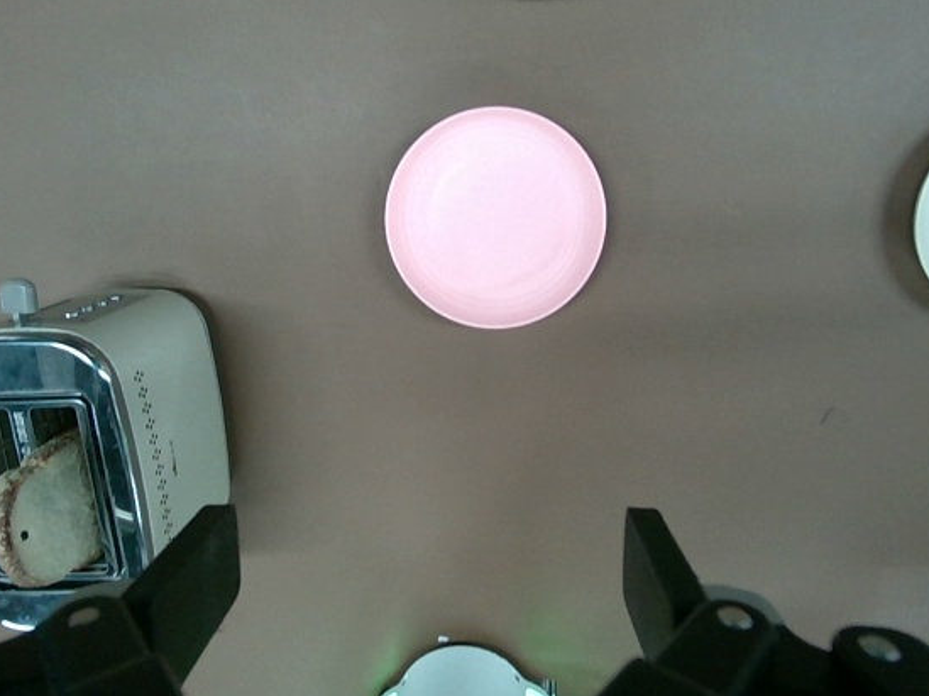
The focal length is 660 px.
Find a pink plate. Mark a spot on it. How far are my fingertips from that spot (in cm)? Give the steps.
Where the fingertips would meet: pixel (431, 548), depth: about 16.4 cm
Pink plate: pixel (494, 212), depth: about 60.9 cm
Forward = object depth - fingertip depth = 60.9 - 16.4 = 44.5 cm
Right of the fingertips: about 3.1 cm
Down from the fingertips: about -14.3 cm
Total distance = sqrt(forward^2 + right^2 + down^2) = sqrt(44.5^2 + 3.1^2 + (-14.3)^2) = 46.8 cm
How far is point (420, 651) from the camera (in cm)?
72.3
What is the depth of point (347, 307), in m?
0.64
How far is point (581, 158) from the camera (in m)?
0.58
